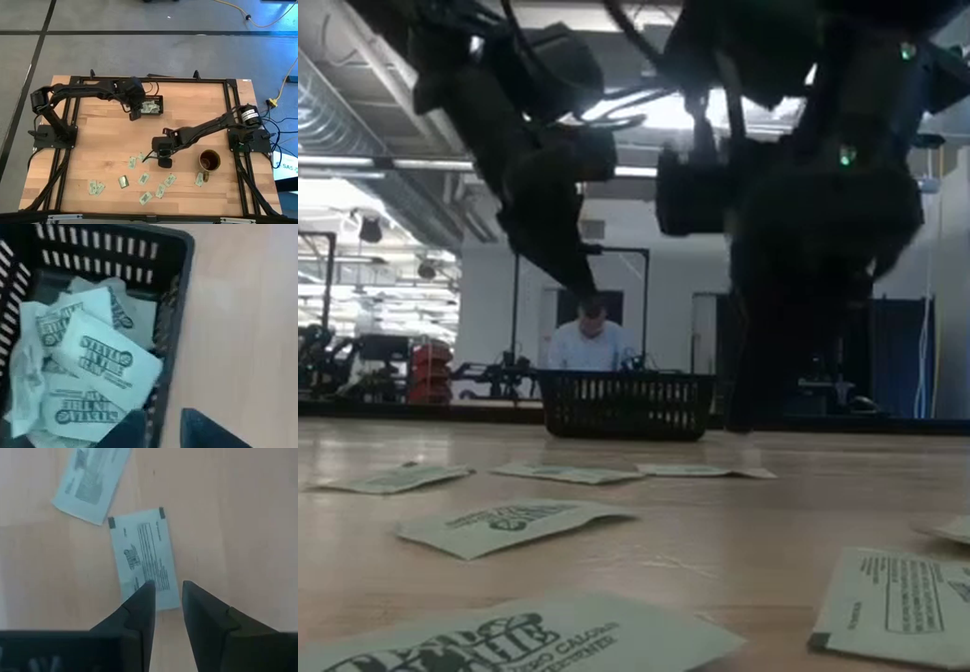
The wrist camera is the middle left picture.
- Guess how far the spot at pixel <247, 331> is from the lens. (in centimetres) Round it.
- The estimated depth of the spot at pixel <247, 331> from the camera is 24 centimetres.
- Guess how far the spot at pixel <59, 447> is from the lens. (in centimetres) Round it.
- The estimated depth of the spot at pixel <59, 447> from the camera is 18 centimetres.
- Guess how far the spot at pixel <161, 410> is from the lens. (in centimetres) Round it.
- The estimated depth of the spot at pixel <161, 410> from the camera is 17 centimetres.
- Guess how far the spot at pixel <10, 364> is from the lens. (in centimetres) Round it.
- The estimated depth of the spot at pixel <10, 364> from the camera is 22 centimetres.
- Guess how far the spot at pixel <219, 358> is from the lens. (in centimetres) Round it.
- The estimated depth of the spot at pixel <219, 358> from the camera is 24 centimetres.
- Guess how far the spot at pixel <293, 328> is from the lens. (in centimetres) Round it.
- The estimated depth of the spot at pixel <293, 328> from the camera is 24 centimetres.
